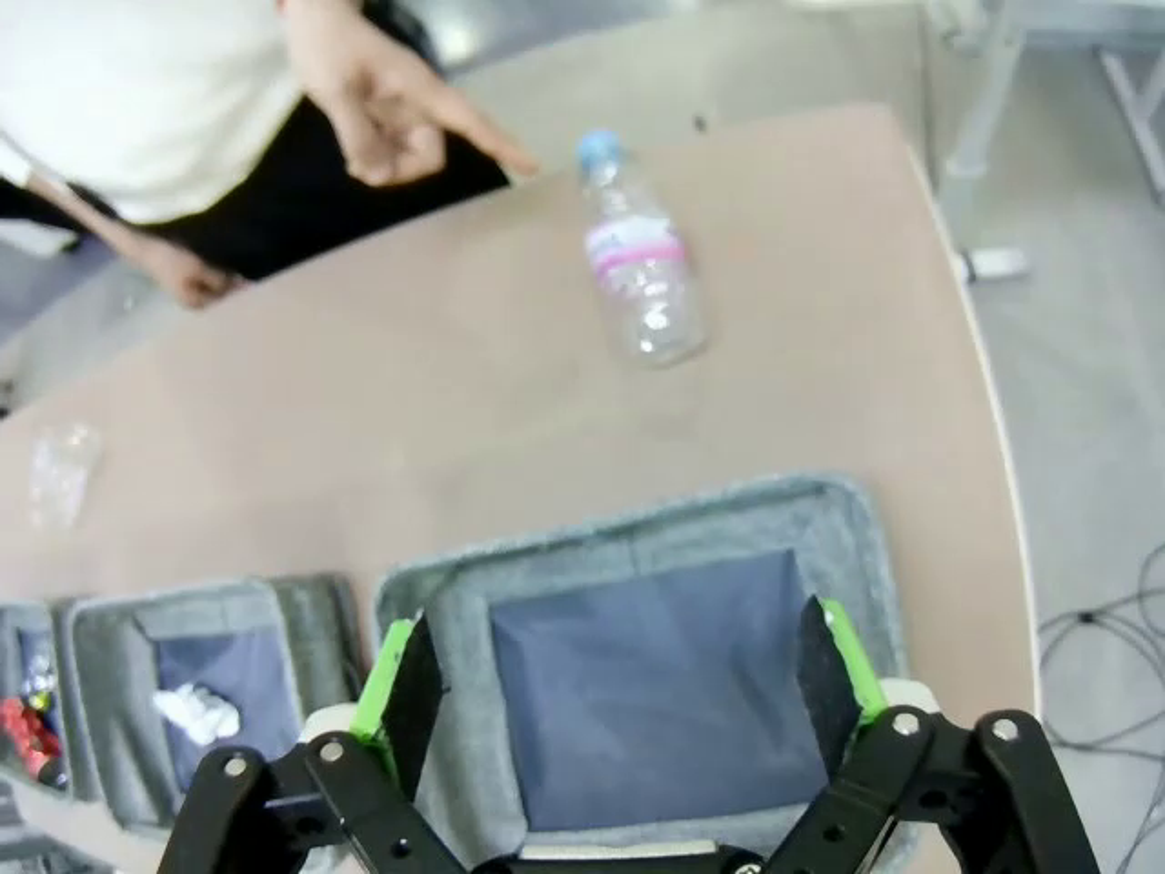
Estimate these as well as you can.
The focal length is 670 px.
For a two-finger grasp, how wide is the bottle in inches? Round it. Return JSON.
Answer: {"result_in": 2}
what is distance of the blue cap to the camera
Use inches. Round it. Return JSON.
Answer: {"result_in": 17}
